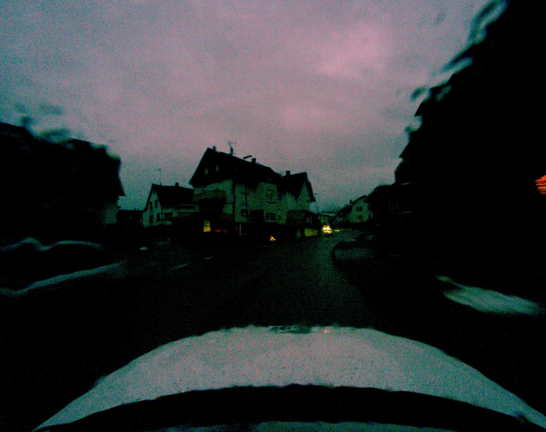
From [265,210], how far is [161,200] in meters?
24.9

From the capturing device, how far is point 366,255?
1181 cm

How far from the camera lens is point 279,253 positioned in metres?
14.8

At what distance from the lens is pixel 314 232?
48.4m

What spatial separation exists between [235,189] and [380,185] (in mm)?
25018

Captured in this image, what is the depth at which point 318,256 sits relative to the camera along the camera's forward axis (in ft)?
44.7

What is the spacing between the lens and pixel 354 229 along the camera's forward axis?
70.0 m

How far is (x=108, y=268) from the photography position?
15.0 ft

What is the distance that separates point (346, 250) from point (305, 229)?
1097 inches

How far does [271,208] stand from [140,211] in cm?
4050

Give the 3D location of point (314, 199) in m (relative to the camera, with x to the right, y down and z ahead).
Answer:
(9.65, -3.63, 57.71)

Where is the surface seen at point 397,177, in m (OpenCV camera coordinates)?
(12.11, -3.65, 24.39)

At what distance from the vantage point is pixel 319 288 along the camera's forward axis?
21.4 ft

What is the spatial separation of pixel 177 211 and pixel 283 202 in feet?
74.9

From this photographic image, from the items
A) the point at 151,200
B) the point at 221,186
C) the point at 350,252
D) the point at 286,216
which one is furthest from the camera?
the point at 151,200

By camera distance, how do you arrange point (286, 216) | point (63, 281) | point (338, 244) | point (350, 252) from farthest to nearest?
1. point (286, 216)
2. point (338, 244)
3. point (350, 252)
4. point (63, 281)

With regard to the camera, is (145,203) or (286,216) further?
(145,203)

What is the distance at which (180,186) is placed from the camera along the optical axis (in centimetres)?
5516

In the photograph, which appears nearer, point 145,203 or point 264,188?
point 264,188

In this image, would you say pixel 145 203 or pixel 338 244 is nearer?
pixel 338 244

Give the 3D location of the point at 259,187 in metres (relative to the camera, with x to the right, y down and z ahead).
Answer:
(-1.63, -3.64, 34.11)

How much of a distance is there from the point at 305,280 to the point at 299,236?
31.6 metres

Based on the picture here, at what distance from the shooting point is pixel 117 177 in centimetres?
2225
